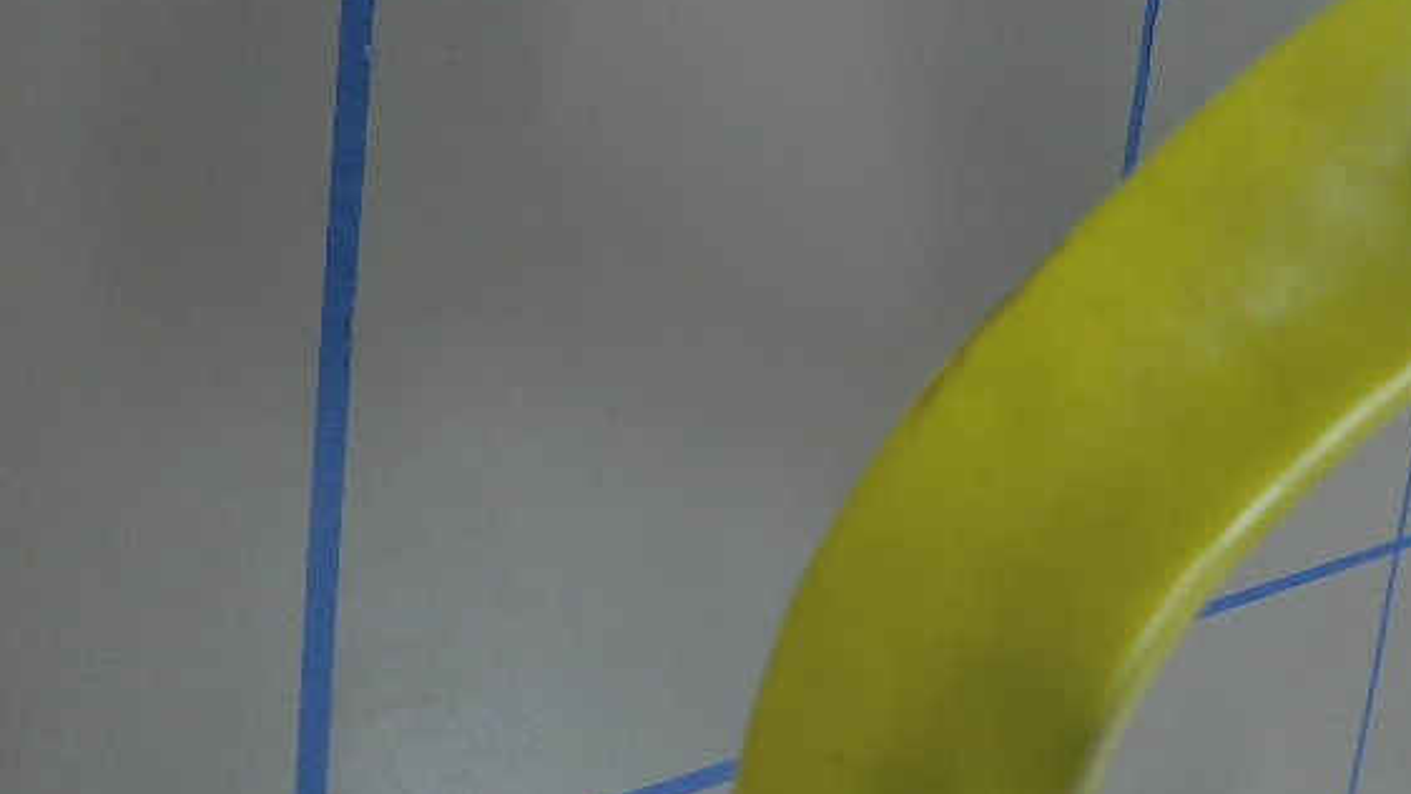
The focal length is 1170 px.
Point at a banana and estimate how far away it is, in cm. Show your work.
Position in the image: (1035, 536)
Edge pixels: (1063, 244), (1322, 475)
Apparent size = sqrt((1322 - 1063)^2 + (475 - 244)^2) = 347 px
Physical size: about 2.9 cm
Distance = focal length * physical size / apparent size = 1170 * 2.9 / 347 = 9.8 cm
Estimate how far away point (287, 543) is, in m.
0.378
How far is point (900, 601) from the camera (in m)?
0.104
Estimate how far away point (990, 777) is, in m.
0.099
